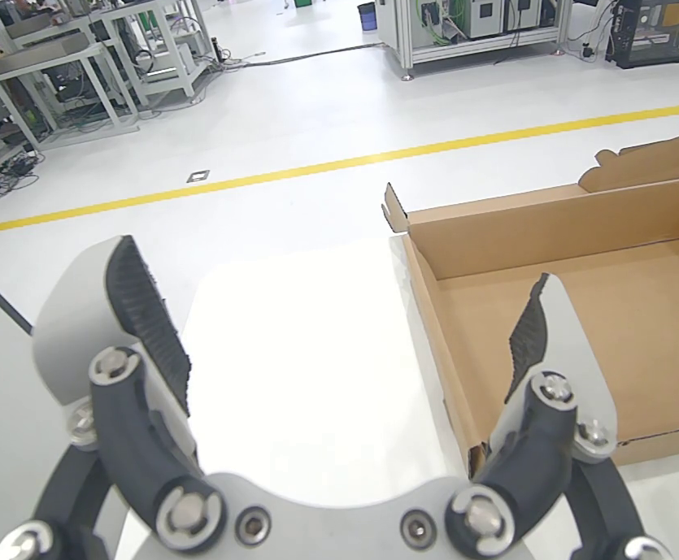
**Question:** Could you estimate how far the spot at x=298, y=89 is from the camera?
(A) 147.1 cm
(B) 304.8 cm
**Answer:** (B) 304.8 cm

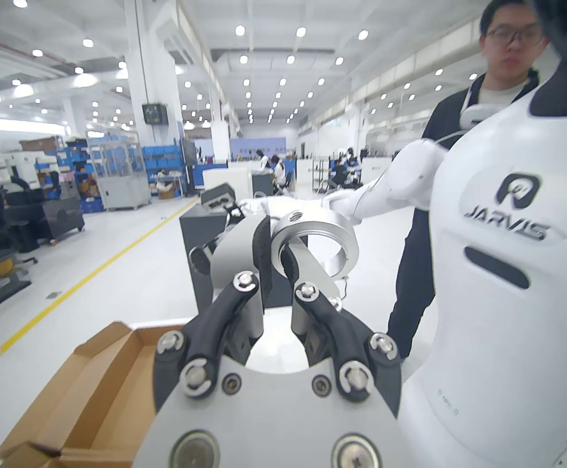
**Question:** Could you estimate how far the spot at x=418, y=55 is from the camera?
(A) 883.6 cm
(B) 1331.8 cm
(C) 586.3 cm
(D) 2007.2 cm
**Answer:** (C) 586.3 cm

